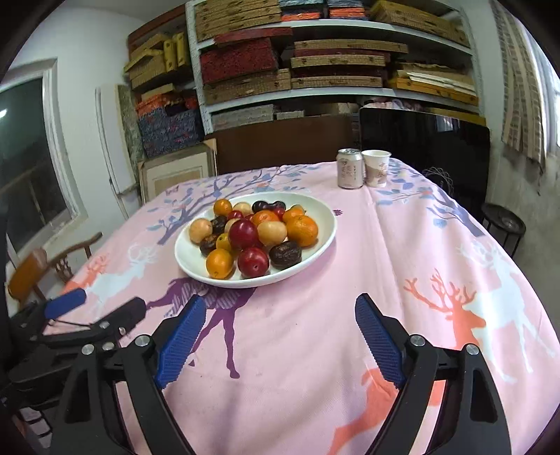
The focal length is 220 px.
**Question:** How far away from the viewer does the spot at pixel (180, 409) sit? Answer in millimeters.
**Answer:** 138

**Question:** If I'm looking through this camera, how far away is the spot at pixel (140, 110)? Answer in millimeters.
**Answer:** 1175

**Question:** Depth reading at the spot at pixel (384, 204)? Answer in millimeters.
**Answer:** 403

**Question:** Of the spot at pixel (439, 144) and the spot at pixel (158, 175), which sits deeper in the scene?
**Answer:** spot at pixel (158, 175)

